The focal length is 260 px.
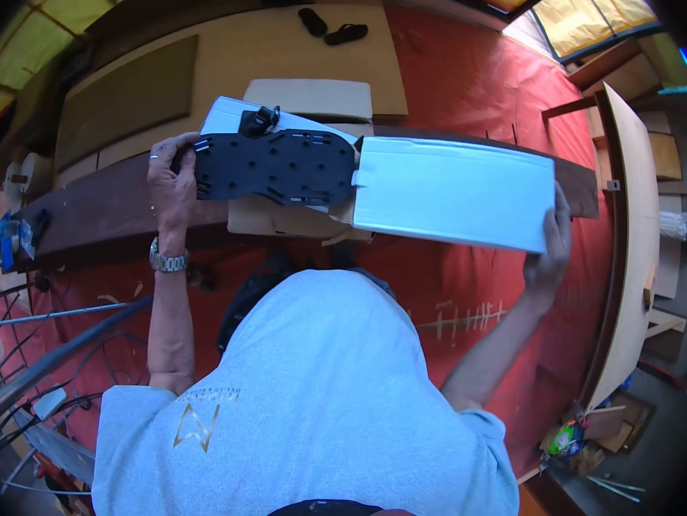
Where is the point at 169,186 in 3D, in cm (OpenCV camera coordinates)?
(-22.6, -9.4, 27.9)

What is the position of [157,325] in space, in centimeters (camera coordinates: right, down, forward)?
(-27.7, 10.0, 31.3)

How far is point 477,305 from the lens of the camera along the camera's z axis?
5.337 ft

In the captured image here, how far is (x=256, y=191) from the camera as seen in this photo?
0.391 meters

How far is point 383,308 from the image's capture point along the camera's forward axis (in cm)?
38.2

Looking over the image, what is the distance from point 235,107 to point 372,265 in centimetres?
116.1

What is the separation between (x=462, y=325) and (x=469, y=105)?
151.1 cm

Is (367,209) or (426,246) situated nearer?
(367,209)

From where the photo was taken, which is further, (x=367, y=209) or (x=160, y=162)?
(x=367, y=209)

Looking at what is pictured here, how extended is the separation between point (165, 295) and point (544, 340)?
2493 millimetres

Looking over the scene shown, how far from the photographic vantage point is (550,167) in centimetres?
29.9

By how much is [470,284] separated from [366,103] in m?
1.440

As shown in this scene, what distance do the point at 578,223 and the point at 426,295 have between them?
1702 mm

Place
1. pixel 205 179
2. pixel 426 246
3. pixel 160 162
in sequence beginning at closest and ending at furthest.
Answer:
pixel 160 162 → pixel 205 179 → pixel 426 246

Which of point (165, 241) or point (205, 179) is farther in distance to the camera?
point (205, 179)

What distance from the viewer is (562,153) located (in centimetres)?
151.3

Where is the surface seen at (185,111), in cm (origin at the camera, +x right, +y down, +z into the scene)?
(-81.8, -77.3, 103.4)

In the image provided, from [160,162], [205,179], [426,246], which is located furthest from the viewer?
[426,246]

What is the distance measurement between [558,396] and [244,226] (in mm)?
3408

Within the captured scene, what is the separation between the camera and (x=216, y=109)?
400 mm

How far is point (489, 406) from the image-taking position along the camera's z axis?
178.0 cm

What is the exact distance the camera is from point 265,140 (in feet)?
1.247

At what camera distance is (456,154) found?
349mm
